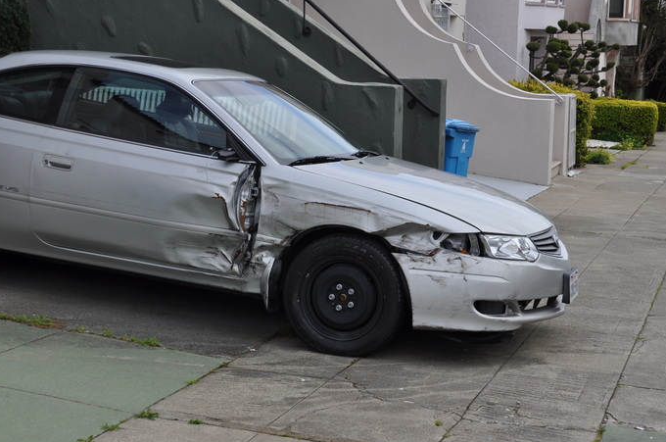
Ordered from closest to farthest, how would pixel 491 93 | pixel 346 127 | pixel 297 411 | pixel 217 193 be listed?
pixel 297 411 < pixel 217 193 < pixel 346 127 < pixel 491 93

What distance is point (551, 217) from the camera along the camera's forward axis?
1225 cm

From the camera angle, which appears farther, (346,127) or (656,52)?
(656,52)

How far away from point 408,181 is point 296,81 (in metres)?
3.35

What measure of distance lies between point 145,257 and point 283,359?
116cm

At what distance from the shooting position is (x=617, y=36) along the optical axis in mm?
34171

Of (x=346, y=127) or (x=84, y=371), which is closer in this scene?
(x=84, y=371)

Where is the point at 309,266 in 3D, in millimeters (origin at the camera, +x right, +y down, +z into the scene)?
(-142, 279, 5899)

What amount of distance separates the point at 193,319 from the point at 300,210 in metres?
1.29

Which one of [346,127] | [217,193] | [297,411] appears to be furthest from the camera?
[346,127]

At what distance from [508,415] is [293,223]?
177 centimetres

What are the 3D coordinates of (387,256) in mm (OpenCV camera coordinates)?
(331, 214, 5795)

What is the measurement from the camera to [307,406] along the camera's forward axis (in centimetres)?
512

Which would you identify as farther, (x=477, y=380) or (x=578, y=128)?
(x=578, y=128)

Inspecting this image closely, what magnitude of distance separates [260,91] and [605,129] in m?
20.0

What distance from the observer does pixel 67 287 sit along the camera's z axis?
7138mm

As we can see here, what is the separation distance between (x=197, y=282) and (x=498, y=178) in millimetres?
10004

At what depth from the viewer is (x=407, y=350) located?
20.4 ft

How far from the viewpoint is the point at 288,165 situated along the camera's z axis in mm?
6118

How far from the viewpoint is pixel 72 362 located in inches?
219

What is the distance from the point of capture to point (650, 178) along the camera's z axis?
1732 cm

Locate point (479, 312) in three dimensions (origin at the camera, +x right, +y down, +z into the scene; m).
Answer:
(0.88, 0.55, 5.76)

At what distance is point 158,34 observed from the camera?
9.48 meters
